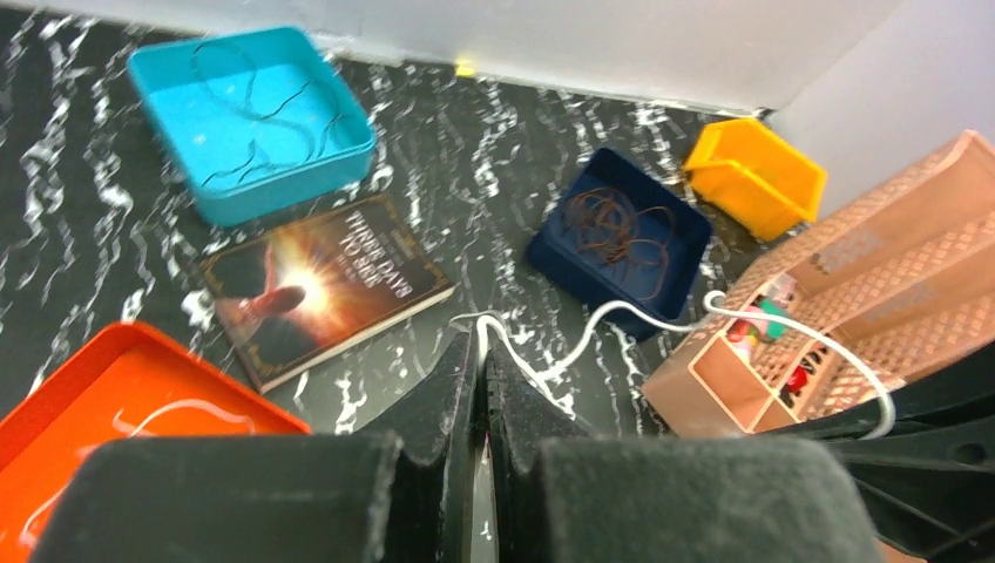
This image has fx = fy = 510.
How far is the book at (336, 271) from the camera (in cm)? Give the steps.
Real span ≈ 20.6 cm
Opposite edges: (225, 329), (412, 233)
Span in the image = √((412 − 225)² + (329 − 233)²) = 210 px
Distance from the camera = focal length × real span ÷ span in the image = 510 × 20.6 ÷ 210 = 50.0 cm
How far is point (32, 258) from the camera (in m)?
0.43
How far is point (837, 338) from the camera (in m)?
0.70
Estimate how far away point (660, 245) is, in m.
0.68
